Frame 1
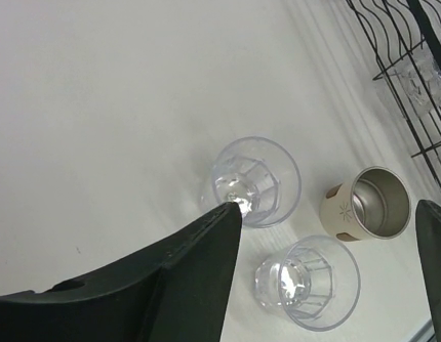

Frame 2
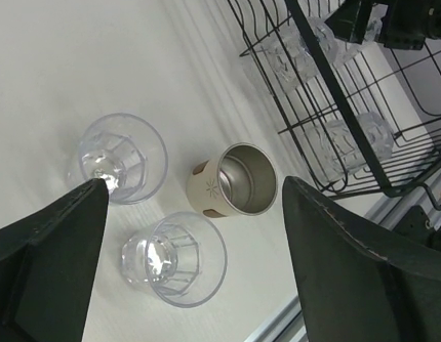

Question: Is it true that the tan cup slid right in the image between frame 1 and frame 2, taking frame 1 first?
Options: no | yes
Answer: no

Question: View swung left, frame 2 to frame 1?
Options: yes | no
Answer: yes

